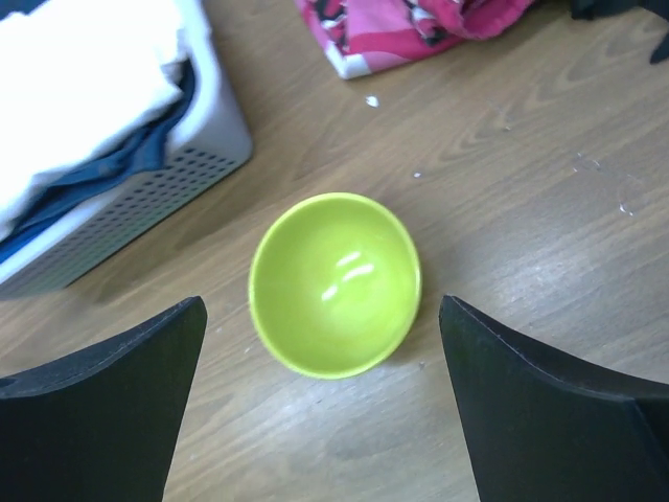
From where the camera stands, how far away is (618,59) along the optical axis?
0.257 metres

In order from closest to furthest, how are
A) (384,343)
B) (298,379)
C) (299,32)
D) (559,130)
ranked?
(384,343)
(559,130)
(298,379)
(299,32)

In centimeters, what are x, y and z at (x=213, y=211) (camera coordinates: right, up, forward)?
(-11.0, 3.7, 36.7)

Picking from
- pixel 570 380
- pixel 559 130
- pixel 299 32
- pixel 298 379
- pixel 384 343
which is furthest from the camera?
pixel 299 32

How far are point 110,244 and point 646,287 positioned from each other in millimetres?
410

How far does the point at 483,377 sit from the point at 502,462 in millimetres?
20

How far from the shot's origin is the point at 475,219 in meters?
0.275

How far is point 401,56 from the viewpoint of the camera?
1.001 ft

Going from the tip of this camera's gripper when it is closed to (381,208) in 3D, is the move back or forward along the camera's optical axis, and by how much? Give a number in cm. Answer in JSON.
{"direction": "forward", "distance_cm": 8.9}

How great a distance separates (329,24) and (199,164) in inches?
6.29

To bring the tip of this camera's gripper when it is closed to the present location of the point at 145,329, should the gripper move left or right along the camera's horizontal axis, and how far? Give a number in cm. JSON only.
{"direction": "left", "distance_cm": 4.6}

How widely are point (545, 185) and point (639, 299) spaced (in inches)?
3.36

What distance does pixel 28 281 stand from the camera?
35.5 centimetres

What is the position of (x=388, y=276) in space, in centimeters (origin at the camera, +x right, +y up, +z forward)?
(3.3, -1.5, 26.9)

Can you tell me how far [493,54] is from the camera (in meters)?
0.290

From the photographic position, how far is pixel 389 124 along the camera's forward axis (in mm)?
313

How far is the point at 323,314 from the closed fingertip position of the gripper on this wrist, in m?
0.136

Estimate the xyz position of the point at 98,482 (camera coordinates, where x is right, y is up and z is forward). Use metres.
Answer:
(-0.049, -0.047, 0.084)

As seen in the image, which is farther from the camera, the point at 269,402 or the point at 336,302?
the point at 269,402

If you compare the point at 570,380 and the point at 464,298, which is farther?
the point at 464,298

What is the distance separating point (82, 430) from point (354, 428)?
0.751 ft

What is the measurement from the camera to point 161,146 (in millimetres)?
240

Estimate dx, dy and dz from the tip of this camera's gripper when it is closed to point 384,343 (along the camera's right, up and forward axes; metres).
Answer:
(0.033, -0.032, 0.088)

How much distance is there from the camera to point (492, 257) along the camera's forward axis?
26.6cm

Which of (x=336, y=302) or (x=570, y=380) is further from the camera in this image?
(x=336, y=302)

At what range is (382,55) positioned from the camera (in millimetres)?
305

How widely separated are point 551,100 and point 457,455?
23.7 centimetres
